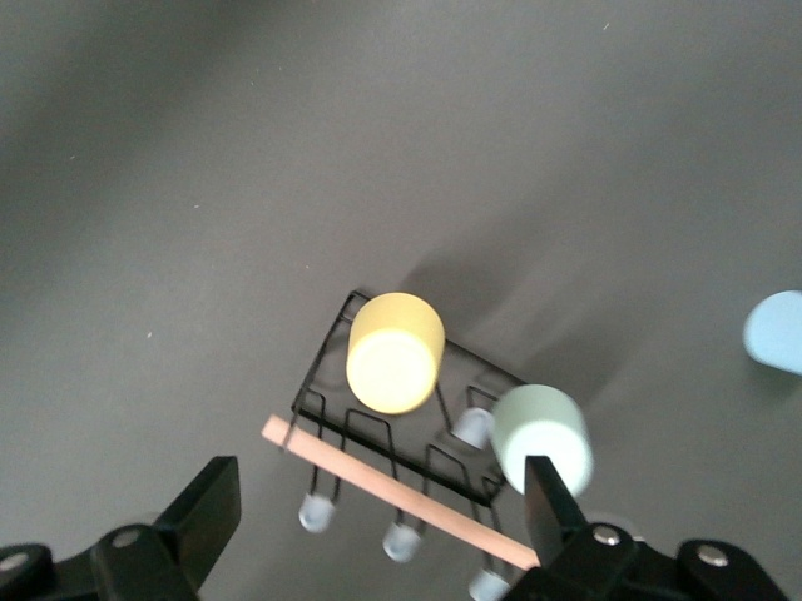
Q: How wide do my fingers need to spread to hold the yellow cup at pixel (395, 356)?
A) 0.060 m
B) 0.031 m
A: A
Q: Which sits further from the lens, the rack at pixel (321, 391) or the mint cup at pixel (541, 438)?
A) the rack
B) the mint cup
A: A
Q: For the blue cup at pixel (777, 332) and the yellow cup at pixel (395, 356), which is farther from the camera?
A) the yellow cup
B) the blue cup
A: B
